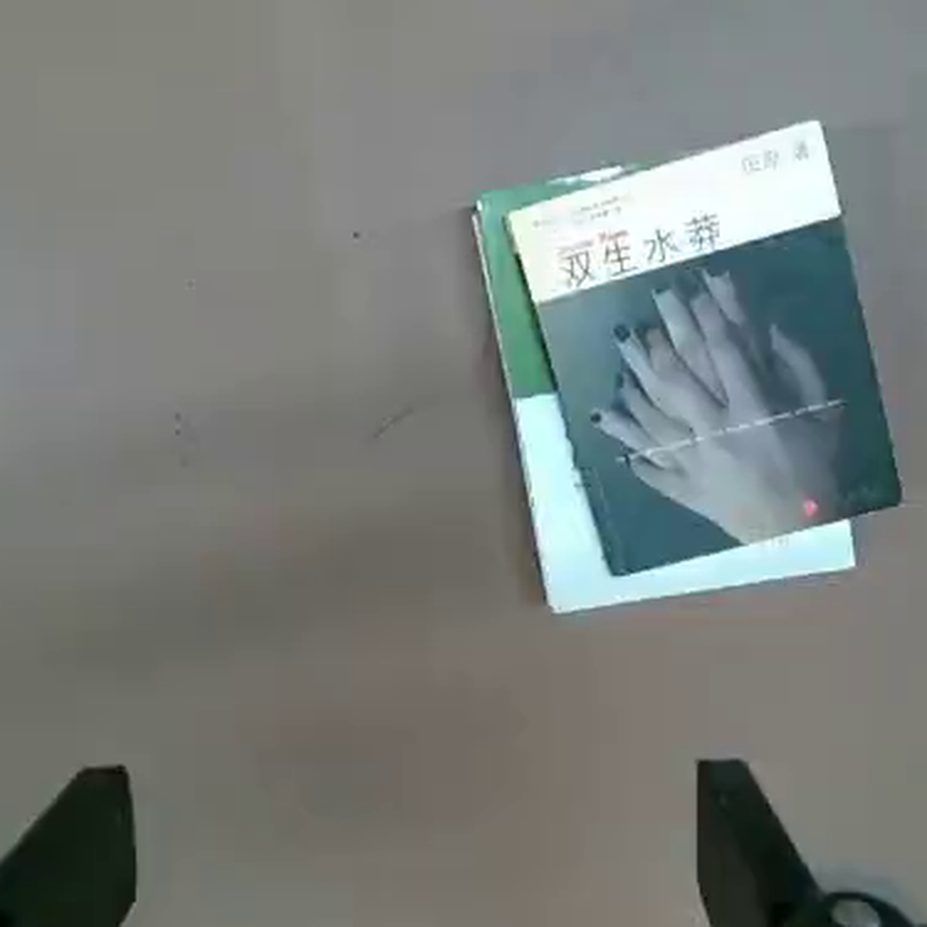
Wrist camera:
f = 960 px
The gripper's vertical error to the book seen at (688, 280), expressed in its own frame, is 93 mm up.
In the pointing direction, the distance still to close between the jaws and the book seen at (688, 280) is 361 mm.
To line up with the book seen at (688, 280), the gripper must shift right.
